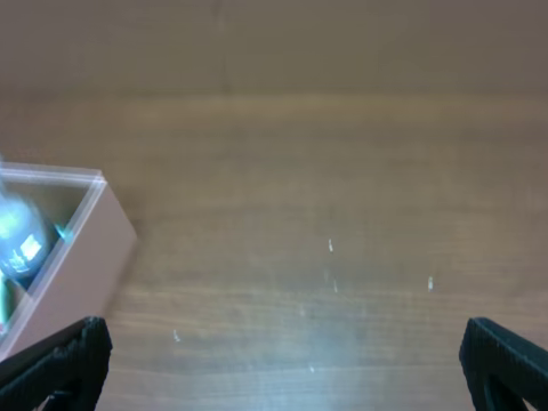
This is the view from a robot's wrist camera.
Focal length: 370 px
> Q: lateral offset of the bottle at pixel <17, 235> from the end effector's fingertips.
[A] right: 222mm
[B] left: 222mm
B
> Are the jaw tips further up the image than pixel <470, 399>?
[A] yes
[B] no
A
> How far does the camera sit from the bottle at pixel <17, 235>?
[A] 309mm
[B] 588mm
A
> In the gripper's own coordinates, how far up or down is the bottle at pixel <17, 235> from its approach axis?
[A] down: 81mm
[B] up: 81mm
A
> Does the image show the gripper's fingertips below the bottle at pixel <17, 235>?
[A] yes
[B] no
A
